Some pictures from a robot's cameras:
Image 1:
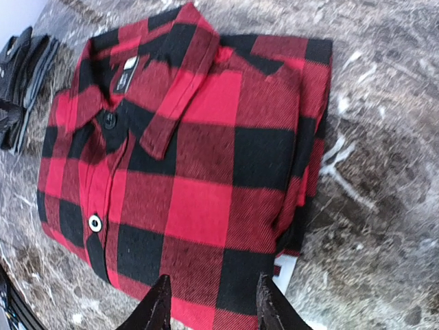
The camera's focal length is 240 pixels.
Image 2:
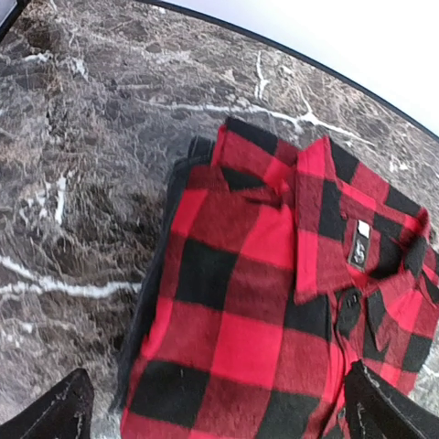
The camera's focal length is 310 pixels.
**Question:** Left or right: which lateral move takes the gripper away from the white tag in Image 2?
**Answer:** left

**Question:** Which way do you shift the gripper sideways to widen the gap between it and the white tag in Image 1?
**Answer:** left

